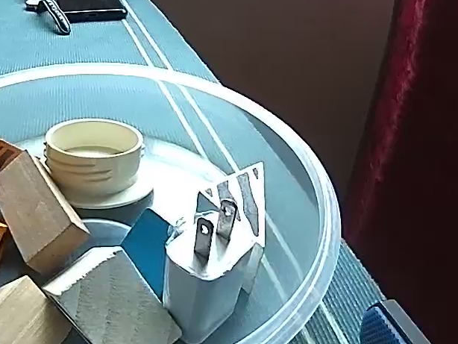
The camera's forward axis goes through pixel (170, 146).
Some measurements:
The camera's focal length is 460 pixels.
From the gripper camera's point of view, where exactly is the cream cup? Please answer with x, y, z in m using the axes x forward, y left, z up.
(0.210, 0.039, 0.006)

